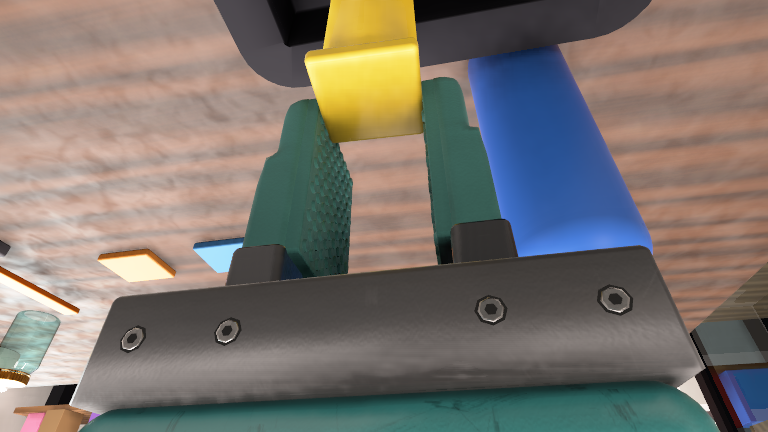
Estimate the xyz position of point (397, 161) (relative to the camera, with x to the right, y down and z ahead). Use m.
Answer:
(0.015, -0.060, 0.448)

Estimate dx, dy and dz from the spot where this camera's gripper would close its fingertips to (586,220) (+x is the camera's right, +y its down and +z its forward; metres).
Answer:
(0.101, 0.027, 0.074)

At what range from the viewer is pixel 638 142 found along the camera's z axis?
0.43 meters

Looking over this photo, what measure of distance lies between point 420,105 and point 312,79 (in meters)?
0.03

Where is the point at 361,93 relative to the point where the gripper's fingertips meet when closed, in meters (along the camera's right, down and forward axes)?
(-0.005, -0.007, -0.023)

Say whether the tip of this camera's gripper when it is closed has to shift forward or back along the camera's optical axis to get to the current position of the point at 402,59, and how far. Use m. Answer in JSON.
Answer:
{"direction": "back", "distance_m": 0.031}

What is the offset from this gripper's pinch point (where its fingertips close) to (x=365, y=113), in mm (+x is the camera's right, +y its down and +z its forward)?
(-5, -3, -18)

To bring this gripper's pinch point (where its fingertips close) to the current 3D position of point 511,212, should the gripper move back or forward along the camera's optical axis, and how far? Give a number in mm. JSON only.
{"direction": "forward", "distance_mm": 109}

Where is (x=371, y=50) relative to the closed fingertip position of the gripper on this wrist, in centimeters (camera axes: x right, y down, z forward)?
(-0.2, -1.5, -3.2)

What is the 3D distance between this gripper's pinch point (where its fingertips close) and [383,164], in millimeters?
324

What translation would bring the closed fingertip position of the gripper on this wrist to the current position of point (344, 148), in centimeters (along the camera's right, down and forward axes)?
(-4.1, -4.7, 30.3)

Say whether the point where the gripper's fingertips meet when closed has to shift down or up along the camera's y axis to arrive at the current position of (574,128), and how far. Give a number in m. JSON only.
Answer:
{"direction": "up", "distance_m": 0.027}

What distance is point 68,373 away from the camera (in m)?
1.05

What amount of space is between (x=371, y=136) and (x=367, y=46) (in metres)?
0.03

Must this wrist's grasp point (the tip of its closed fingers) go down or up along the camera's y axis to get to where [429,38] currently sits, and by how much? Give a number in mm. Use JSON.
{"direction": "up", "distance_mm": 98}

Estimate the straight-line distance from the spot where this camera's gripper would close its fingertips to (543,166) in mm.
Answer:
137

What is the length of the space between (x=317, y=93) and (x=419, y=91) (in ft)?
0.09

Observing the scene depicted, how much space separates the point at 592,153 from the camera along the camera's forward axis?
231 millimetres

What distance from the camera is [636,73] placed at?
0.36 m

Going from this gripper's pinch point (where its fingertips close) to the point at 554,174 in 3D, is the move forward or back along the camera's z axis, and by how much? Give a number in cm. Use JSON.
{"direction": "forward", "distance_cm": 9.6}
